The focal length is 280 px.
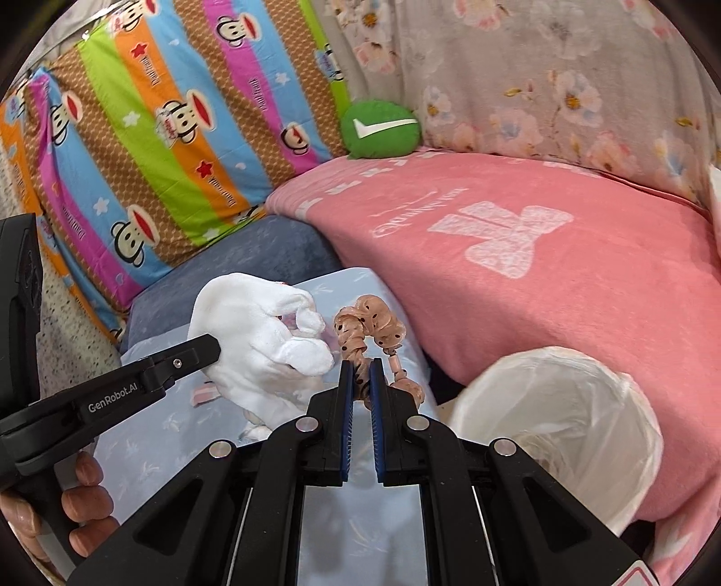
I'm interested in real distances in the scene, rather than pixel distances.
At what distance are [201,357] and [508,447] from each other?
15.5 centimetres

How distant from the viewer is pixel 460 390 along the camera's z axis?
0.525 m

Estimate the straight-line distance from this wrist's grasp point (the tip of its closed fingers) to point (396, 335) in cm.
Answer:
4.0

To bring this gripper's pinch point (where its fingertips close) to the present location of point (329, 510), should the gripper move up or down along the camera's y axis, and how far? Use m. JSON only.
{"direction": "down", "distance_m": 0.174}

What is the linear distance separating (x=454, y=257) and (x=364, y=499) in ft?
1.173

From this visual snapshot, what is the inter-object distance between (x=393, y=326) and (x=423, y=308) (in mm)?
359

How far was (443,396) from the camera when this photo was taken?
1.847 feet

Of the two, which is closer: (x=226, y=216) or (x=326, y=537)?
(x=326, y=537)

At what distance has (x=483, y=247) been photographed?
0.417 meters

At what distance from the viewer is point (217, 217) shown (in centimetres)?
93.1

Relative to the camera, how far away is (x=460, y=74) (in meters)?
0.683

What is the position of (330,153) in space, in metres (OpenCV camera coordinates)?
(-0.141, -0.673, 1.121)

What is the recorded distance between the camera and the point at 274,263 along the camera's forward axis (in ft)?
2.529

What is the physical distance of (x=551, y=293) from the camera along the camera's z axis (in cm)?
31.4

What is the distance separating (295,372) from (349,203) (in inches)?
25.58

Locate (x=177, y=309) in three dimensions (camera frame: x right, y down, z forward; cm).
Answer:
(-51.3, 1.8, 65.2)

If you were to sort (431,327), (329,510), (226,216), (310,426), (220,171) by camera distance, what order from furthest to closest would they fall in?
(226,216), (220,171), (431,327), (329,510), (310,426)

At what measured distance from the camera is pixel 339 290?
0.512 metres

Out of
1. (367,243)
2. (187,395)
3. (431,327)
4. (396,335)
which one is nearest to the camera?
(396,335)

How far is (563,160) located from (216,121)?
1.193m

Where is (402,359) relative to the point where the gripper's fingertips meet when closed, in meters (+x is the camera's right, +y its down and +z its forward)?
(0.051, 0.036, 0.230)

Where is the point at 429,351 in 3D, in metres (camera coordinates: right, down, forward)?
(0.135, 0.097, 0.547)

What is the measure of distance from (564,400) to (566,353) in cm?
8.8

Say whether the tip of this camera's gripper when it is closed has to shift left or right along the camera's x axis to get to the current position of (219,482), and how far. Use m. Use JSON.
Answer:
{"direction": "left", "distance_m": 0.035}

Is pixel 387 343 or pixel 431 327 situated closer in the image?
pixel 387 343

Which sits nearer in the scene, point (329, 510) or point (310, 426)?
point (310, 426)

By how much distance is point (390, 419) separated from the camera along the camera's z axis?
0.267ft
